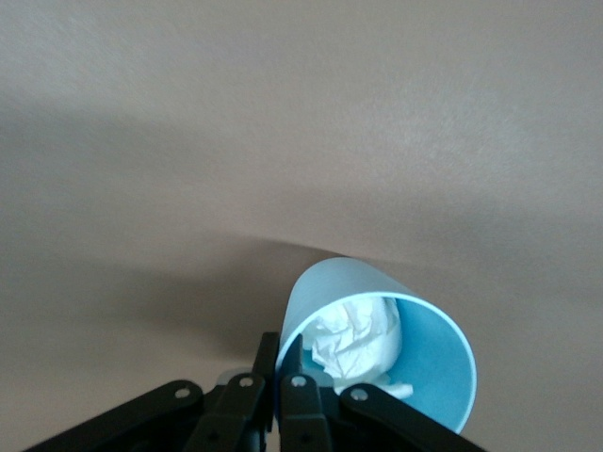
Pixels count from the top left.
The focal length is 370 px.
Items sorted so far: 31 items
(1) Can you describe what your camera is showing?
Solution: My black gripper is at a light blue cup with crumpled white material inside, against a plain greyish-beige surface.
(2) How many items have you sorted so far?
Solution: 31 items
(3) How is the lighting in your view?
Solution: It is rather dim and uneven, with soft shadows across the plain surface.
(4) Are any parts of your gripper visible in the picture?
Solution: Yes, they are.
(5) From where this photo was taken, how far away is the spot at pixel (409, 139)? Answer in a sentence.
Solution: The range from the camera to the spot at pixel (409, 139) is 19.6 cm.
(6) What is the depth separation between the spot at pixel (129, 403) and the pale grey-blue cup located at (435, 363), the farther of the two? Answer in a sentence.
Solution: The pale grey-blue cup located at (435, 363) is more remote from the camera than the spot at pixel (129, 403) by 5.7 cm.
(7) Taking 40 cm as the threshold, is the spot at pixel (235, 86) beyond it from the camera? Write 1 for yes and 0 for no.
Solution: 0
